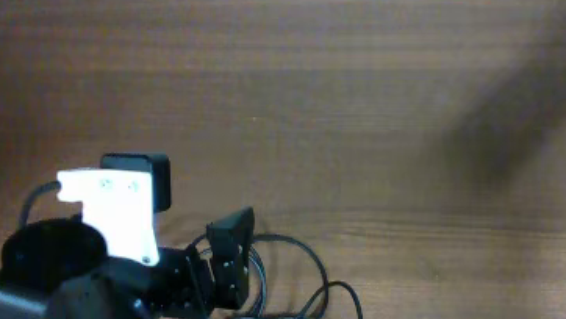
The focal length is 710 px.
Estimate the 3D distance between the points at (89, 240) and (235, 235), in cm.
13.0
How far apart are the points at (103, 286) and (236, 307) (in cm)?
14.0
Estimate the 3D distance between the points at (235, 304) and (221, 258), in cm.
4.1
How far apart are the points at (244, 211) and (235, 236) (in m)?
0.050
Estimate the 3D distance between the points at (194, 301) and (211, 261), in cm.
3.1
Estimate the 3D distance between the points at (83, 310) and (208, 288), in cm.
13.3
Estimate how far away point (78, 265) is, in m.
0.401
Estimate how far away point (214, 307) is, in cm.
54.0
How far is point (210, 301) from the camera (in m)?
0.533
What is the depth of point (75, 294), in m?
0.403
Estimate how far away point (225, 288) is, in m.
0.536
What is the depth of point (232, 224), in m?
0.531
